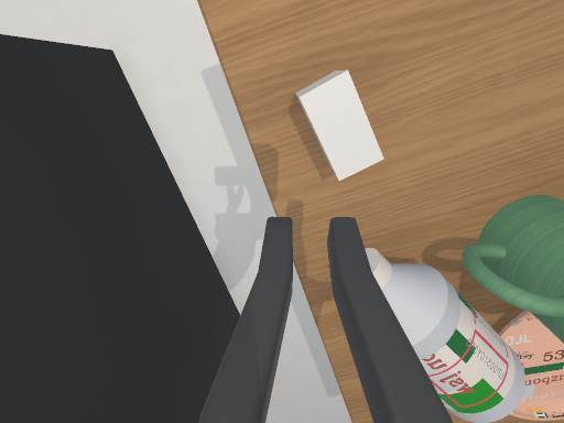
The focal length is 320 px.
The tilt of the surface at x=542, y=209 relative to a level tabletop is 90°.
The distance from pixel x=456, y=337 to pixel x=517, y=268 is 6.0 cm.
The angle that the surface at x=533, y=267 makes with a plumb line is 0°.
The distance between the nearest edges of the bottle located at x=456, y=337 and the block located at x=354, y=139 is 5.6 cm.
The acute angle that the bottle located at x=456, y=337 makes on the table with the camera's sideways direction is 45°.
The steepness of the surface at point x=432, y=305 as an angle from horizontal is 51°.
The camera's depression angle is 67°.
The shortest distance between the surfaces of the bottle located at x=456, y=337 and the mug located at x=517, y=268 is 1.5 cm.
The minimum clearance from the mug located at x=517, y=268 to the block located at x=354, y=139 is 8.4 cm.
